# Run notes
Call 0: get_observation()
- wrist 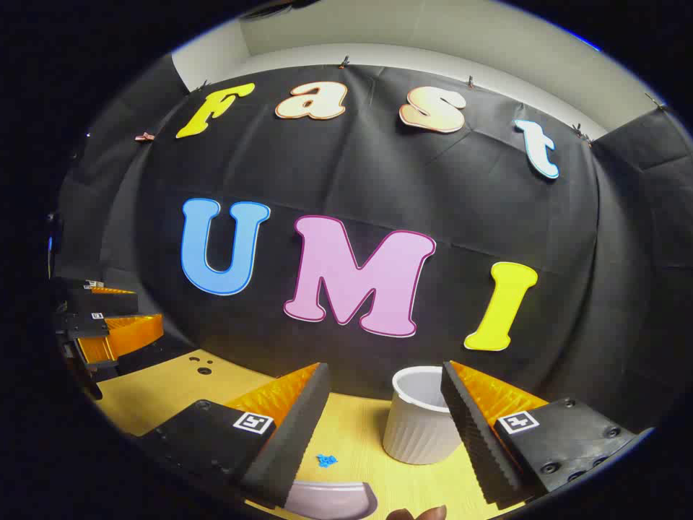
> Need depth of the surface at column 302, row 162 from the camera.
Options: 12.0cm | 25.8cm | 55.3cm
55.3cm
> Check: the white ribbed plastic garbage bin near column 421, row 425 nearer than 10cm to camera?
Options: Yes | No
No
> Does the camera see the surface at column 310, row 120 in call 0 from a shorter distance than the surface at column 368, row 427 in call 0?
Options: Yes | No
No
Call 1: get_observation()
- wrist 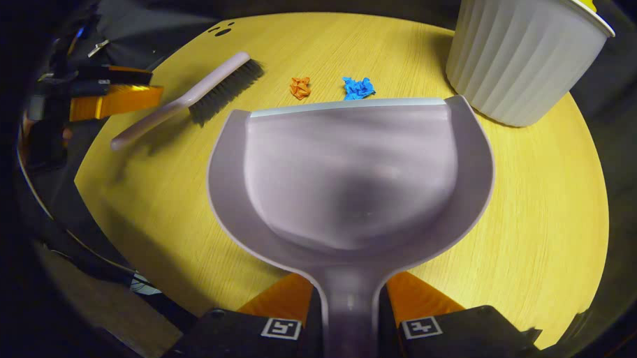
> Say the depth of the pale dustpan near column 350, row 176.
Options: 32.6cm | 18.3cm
18.3cm
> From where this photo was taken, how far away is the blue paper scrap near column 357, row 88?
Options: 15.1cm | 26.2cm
26.2cm
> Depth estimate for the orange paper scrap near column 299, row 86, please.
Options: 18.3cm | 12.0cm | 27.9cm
27.9cm
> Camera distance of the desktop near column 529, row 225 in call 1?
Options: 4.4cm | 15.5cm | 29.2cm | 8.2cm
15.5cm
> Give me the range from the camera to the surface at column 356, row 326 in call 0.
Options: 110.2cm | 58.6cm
58.6cm
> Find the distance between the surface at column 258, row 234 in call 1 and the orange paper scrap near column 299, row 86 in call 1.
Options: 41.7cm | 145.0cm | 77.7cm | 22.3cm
22.3cm
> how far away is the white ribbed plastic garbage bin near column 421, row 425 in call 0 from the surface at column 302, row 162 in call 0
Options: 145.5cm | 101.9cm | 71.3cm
71.3cm
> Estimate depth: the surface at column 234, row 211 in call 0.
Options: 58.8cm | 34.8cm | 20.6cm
58.8cm
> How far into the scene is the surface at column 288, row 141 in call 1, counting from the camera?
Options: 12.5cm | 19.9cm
19.9cm
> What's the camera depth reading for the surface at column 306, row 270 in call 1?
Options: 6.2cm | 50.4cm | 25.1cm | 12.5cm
12.5cm
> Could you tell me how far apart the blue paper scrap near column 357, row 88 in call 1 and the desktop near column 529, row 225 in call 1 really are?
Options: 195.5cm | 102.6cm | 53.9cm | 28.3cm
28.3cm
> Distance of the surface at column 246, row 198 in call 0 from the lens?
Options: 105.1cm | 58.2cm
58.2cm
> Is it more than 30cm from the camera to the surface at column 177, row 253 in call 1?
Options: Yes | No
No
